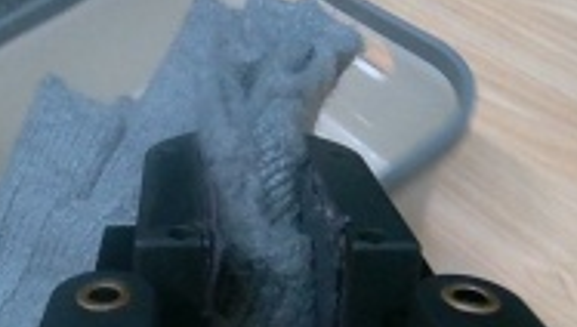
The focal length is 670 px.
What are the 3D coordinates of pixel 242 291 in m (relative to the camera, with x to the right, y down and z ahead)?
(-0.006, 0.017, 0.089)

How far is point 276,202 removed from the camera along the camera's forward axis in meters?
0.095

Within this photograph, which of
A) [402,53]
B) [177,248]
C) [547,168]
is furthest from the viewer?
[547,168]

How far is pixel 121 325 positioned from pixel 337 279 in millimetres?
28

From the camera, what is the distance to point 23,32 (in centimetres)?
32.3

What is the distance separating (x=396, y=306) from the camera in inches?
3.12

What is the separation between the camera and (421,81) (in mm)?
308

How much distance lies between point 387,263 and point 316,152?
0.024 m

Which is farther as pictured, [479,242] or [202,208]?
[479,242]

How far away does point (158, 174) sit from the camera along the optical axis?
0.089m

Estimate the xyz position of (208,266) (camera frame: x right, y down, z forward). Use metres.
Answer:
(-0.009, 0.012, 0.076)

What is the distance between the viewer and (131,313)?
65 millimetres

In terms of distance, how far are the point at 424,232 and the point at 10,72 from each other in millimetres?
223

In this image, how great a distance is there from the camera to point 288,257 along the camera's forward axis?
90mm

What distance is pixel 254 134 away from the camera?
3.94 inches

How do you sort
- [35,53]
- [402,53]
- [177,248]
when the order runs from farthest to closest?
1. [35,53]
2. [402,53]
3. [177,248]

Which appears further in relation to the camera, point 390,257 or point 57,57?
point 57,57

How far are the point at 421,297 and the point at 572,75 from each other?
36.5 cm

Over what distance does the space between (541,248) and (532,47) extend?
13.8cm

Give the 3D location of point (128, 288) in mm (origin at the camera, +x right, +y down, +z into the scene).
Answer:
(-17, 13, 69)

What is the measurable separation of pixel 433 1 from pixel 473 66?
0.062m

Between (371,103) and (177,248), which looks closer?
(177,248)

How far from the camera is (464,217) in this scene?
34.5 cm
